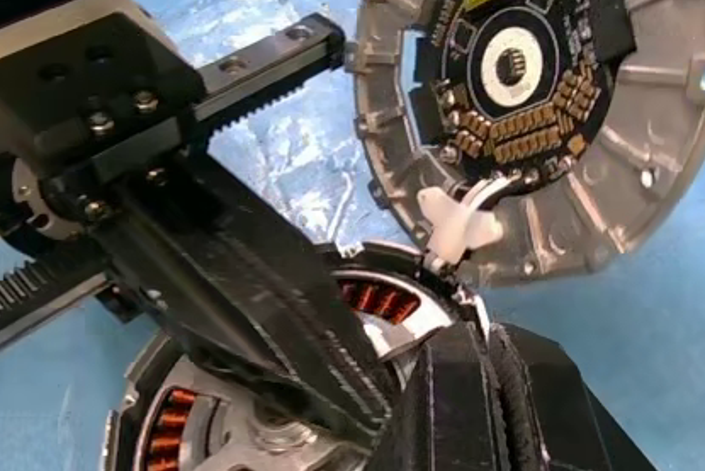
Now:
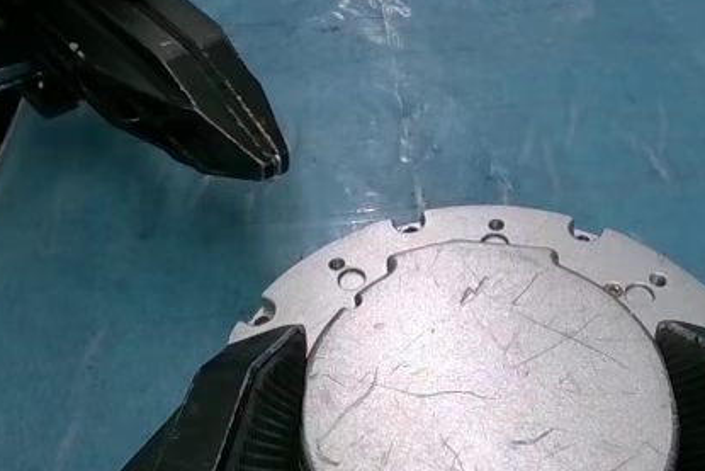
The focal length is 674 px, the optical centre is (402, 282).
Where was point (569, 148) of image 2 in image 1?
hidden
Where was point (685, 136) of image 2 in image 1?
hidden
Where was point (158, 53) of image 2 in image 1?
moved
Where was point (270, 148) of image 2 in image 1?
moved
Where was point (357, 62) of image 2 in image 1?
hidden
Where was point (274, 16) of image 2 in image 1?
hidden
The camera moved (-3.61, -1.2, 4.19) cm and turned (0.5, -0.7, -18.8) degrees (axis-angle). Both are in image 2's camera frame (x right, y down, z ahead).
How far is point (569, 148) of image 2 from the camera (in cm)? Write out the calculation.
In image 1: hidden, so can't triangulate
Depth: about 20.4 cm
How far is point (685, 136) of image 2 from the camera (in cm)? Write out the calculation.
In image 1: hidden, so can't triangulate
Depth: about 20.7 cm
